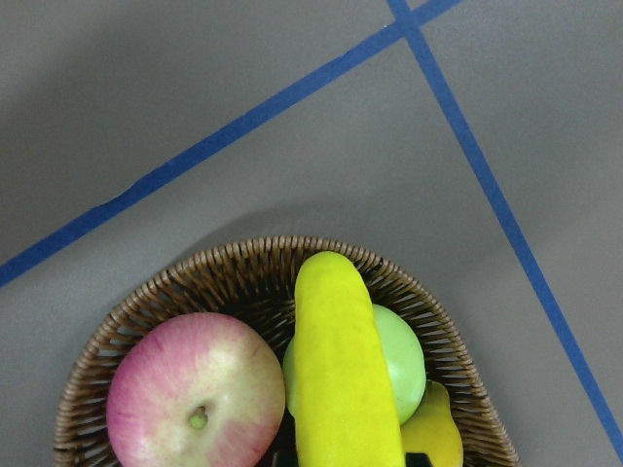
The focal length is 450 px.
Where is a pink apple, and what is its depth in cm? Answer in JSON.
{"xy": [196, 390], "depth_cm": 19.5}
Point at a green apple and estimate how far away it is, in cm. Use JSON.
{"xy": [408, 359], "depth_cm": 22.3}
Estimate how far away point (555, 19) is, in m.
0.275
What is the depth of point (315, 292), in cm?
19.6
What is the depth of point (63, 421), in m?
0.216
